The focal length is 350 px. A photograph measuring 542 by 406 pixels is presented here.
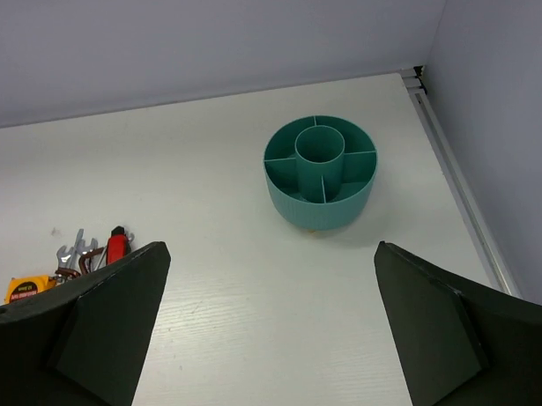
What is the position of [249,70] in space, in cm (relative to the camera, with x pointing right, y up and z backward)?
(-4.0, 25.0, -65.0)

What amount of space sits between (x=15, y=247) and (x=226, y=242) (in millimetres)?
337

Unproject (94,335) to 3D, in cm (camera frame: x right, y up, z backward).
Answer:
(-4.6, -3.5, -9.0)

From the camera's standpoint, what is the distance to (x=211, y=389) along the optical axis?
16.01 inches

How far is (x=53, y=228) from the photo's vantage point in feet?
1.795

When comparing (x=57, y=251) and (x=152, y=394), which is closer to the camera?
(x=152, y=394)

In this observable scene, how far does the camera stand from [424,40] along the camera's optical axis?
0.625 m

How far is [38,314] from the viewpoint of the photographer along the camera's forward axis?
0.236 feet

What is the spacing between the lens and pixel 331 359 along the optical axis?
1.349 ft

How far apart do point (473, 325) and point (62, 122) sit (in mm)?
773

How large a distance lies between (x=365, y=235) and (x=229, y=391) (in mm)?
265

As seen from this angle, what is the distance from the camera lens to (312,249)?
48.5cm

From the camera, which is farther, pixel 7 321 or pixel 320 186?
pixel 320 186

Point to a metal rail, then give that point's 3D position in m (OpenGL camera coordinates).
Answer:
[456, 180], at (0.292, 0.035, -0.545)

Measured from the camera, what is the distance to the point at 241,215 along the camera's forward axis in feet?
1.725

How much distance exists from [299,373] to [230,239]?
201 millimetres

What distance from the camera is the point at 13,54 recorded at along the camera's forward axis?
57.8cm

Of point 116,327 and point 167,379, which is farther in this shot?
point 167,379
